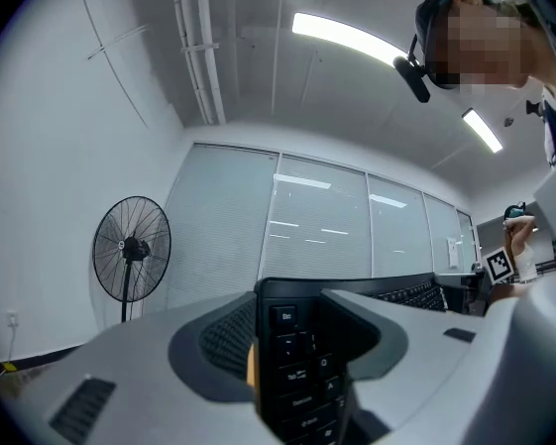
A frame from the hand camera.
The z-distance from the camera to the spot at pixel <333, 200> is 0.856 meters.
Subtracting the depth of the spot at pixel <251, 198> from that of the spot at pixel <296, 125> gives 0.144 meters.
The spot at pixel <313, 126> sits 1.015 meters from the camera.
The photo places the spot at pixel <278, 135> at a depth of 0.967 meters.
